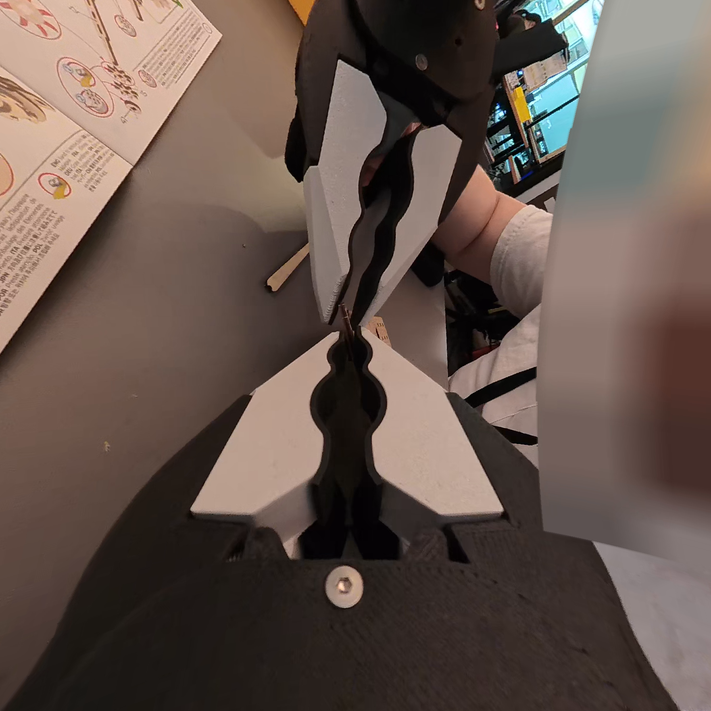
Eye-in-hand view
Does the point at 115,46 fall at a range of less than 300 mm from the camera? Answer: Yes
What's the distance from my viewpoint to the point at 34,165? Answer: It's roughly 115 mm from the lens.
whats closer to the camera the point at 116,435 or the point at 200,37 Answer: The point at 116,435 is nearer.
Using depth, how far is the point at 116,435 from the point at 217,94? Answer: Approximately 223 mm.
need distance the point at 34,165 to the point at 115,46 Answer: Close to 104 mm.
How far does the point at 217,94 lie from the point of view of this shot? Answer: It's about 217 mm away.
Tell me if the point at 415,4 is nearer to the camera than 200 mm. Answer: Yes
